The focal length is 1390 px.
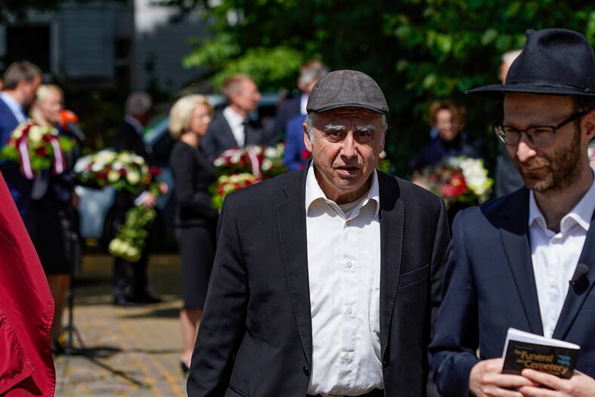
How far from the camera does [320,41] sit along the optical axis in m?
17.4

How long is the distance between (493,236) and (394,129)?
12371 millimetres

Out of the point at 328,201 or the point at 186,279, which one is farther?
the point at 186,279

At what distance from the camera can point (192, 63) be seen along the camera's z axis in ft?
88.8

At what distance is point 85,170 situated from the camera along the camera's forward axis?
11.4 metres

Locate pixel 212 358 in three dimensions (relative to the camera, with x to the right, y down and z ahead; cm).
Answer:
(-26, 49, 422)

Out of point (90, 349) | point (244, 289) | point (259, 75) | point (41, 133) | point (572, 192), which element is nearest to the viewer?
point (572, 192)

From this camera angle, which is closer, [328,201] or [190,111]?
[328,201]

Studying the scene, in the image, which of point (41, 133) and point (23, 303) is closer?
point (23, 303)

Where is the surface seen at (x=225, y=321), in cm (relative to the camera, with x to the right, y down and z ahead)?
(-22, 37, 424)

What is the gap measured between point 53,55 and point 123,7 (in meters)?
2.66

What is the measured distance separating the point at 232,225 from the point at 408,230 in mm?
545

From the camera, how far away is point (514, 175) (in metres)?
9.85

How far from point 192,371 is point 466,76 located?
9958 mm

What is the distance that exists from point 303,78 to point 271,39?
6.71m

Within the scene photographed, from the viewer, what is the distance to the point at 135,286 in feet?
52.0

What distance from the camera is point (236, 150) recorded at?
35.7ft

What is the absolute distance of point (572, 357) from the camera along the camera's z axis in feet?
10.5

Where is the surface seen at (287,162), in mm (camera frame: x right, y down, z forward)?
(-80, -294, 11360)

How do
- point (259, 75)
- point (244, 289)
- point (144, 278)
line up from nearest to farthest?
point (244, 289), point (144, 278), point (259, 75)

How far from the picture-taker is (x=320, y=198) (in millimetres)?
4294

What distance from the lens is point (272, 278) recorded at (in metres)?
4.19

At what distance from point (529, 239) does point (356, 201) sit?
0.88 m
